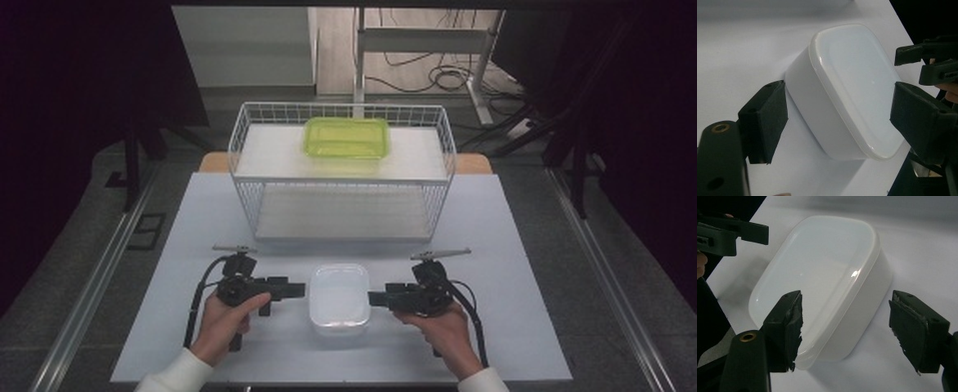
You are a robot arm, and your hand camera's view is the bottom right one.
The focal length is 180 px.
the spot at (954, 241) range from camera (m): 0.157
the box at (822, 282) distance to camera (m): 0.138
the spot at (826, 221) observed depth (m): 0.164
d(the spot at (814, 291), the box at (822, 282)) (m): 0.009
3D distance between the spot at (821, 343) and the spot at (790, 376) (m): 0.105
